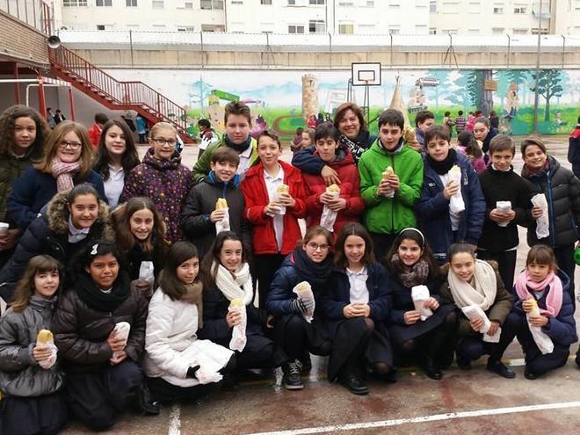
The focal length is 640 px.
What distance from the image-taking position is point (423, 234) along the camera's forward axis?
556 cm

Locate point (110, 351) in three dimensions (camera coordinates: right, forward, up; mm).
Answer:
(-1224, 4441, -918)

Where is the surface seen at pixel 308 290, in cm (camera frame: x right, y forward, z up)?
(14, 481, -55)

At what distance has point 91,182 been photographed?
5.02m

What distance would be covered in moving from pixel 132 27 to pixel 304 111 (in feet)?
68.4

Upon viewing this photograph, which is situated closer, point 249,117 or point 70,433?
point 70,433

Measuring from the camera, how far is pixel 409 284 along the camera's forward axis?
16.8 ft

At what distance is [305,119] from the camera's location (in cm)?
3291

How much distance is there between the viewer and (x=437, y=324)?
504 centimetres

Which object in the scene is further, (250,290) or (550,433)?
(250,290)

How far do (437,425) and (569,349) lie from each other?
1.60m

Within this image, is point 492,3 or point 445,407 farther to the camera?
point 492,3

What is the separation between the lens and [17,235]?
493 cm

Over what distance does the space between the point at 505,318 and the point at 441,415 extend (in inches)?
41.8

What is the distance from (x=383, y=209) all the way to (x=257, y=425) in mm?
2083

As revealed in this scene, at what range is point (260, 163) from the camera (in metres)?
5.53

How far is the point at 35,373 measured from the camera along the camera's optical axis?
4.35 m

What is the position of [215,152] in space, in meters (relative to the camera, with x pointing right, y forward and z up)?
(-0.61, 5.29, 0.53)

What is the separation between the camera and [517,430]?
13.9 feet

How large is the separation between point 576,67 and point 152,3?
29962 millimetres

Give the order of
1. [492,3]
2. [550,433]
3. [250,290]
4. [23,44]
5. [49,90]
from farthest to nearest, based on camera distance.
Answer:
[492,3] > [49,90] > [23,44] > [250,290] > [550,433]

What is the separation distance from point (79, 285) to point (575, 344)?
14.2 feet

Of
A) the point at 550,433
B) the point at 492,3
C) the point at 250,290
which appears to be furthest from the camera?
the point at 492,3
